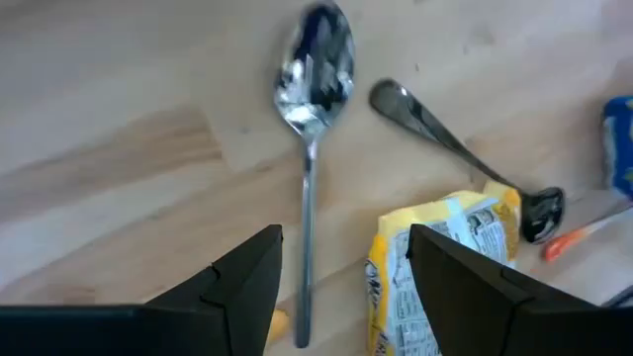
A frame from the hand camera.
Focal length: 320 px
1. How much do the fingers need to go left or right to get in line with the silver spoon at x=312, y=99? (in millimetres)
Left by 14 mm.
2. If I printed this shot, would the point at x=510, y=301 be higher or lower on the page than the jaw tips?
Lower.
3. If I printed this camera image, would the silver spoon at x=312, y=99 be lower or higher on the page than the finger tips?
Higher.
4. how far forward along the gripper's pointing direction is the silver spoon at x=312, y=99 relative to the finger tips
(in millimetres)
65 mm.
